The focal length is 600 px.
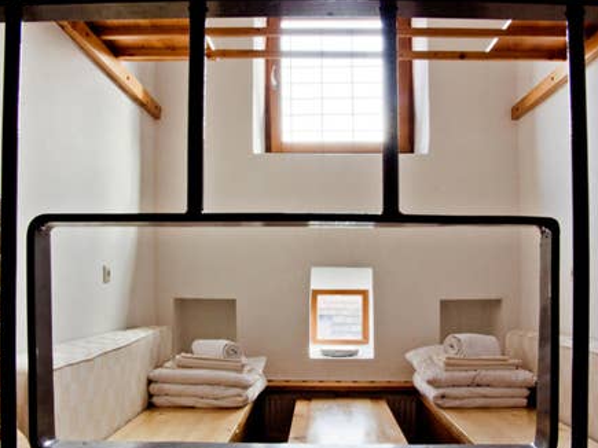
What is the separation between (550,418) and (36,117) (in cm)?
209

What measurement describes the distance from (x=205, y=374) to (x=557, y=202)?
198 cm

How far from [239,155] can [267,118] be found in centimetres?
36

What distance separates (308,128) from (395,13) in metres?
3.22

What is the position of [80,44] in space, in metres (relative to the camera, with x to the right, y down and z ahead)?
(-0.92, -0.75, 2.54)

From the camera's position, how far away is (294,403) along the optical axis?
3.52 metres

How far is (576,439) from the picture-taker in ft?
1.97

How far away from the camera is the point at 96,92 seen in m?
2.76

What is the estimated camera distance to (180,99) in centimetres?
371

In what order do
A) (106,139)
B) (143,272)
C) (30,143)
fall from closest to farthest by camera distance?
(30,143) → (106,139) → (143,272)

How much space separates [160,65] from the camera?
3719 mm

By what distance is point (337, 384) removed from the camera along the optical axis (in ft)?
11.6

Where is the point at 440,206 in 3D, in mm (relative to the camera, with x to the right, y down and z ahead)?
(853, -103, 3605)

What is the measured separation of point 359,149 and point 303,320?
111 cm

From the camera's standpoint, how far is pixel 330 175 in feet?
11.9

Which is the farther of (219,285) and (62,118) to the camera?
(219,285)

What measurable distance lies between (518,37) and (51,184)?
81.0 inches

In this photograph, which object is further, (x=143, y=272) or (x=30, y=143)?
(x=143, y=272)

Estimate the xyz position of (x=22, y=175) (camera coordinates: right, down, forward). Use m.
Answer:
(-0.96, -0.17, 2.10)

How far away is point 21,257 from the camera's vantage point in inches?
78.2

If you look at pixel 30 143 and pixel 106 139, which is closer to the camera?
pixel 30 143

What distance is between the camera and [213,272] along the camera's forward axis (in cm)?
364

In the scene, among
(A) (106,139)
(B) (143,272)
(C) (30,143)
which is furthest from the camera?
(B) (143,272)
